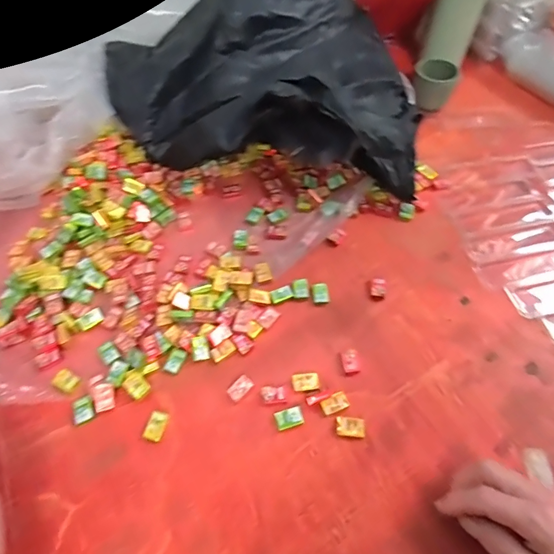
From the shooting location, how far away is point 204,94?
1.725 ft

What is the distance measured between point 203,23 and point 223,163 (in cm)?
19.2

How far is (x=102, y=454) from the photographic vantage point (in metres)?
0.409

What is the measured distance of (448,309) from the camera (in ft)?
1.531

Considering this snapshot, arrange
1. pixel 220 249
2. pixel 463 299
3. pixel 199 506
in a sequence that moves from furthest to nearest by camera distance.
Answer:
pixel 220 249 > pixel 463 299 > pixel 199 506

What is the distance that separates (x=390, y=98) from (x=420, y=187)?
0.424 feet

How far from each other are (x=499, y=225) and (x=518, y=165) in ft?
0.395

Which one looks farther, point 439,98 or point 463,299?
point 439,98

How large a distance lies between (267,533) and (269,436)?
3.06 inches

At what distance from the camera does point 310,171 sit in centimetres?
56.7

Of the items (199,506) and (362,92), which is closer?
(199,506)

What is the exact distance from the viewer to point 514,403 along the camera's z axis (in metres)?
0.412

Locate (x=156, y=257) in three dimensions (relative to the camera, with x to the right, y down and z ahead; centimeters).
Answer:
(-15.6, -2.7, 52.5)

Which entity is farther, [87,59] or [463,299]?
[87,59]

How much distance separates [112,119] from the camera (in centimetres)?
56.0

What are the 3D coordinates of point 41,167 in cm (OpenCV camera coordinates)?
(-32.2, -15.1, 54.7)

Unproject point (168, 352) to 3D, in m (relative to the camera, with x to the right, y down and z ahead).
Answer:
(-0.120, 0.083, 0.455)

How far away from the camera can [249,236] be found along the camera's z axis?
532 millimetres

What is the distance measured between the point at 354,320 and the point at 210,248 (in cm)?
20.3

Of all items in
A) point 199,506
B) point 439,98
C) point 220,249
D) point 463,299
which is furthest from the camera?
point 439,98

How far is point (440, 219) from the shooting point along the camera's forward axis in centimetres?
53.1

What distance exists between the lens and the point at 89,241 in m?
0.535

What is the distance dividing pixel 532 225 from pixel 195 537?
520 millimetres
